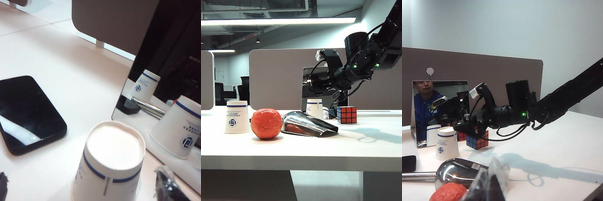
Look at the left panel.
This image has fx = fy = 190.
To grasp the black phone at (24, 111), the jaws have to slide left.
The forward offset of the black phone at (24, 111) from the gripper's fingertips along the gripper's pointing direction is 17.0 centimeters.
